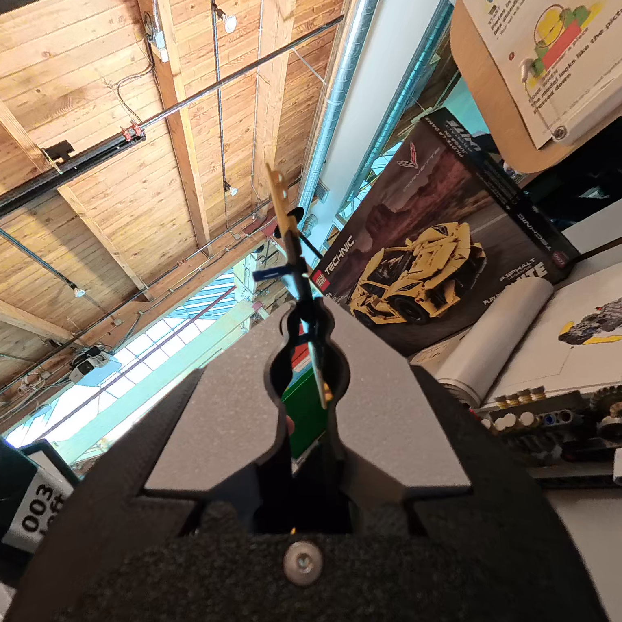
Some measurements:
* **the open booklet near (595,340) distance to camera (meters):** 0.250
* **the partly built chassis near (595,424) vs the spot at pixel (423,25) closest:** partly built chassis near (595,424)
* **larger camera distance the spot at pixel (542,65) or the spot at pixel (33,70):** spot at pixel (33,70)
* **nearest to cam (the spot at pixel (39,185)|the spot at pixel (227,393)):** spot at pixel (227,393)
